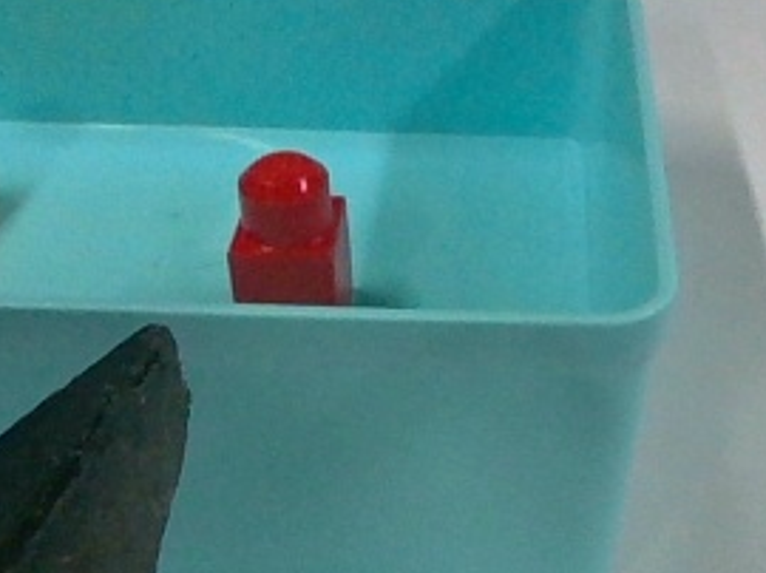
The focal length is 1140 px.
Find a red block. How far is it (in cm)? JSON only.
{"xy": [293, 231], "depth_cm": 31.7}
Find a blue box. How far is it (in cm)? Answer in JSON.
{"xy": [480, 466], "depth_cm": 22.9}
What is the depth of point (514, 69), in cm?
43.1
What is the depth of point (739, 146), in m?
0.460
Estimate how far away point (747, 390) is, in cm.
34.2
